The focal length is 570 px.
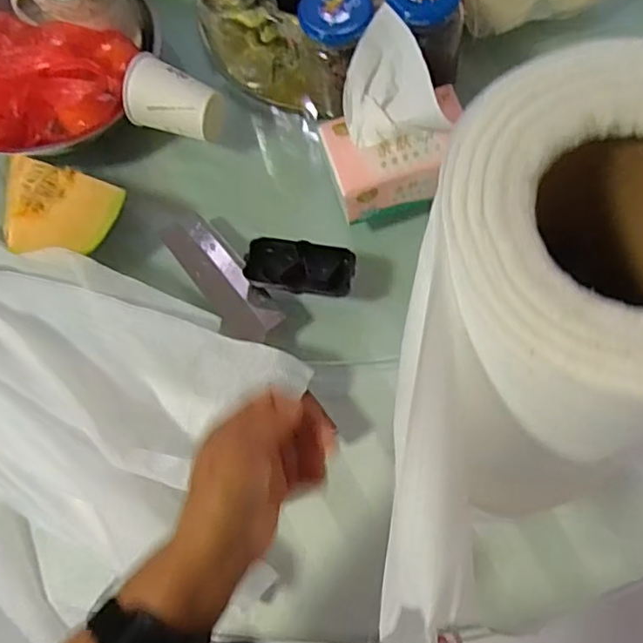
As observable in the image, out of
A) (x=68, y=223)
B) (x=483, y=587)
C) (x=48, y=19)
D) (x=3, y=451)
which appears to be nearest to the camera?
(x=483, y=587)

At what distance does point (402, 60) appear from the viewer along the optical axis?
59.4 cm

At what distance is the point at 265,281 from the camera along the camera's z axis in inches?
24.42

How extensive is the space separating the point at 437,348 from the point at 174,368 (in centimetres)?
42.7

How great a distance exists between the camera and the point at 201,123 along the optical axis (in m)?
0.668

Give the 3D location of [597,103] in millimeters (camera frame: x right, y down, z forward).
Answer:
(97, -74, 204)

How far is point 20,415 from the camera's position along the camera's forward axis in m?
0.558

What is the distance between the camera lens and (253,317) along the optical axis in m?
0.615

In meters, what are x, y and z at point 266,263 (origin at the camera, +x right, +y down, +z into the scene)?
(-0.054, -0.055, 0.632)

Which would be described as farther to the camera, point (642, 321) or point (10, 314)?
point (10, 314)

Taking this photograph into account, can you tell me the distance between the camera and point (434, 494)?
183 millimetres

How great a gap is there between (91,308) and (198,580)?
35.9 centimetres

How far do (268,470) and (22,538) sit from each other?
1.154ft

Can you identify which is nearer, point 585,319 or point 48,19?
point 585,319

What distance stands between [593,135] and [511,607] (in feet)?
1.489

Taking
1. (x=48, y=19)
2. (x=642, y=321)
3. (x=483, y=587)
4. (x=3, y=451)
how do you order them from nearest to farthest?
(x=642, y=321)
(x=483, y=587)
(x=3, y=451)
(x=48, y=19)

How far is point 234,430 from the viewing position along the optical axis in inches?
14.42

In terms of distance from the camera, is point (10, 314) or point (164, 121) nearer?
point (10, 314)

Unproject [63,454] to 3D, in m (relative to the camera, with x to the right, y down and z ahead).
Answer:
(-0.235, 0.128, 0.546)

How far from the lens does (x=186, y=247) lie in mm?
653

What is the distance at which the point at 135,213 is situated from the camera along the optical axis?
2.368 ft

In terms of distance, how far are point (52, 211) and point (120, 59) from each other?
200mm
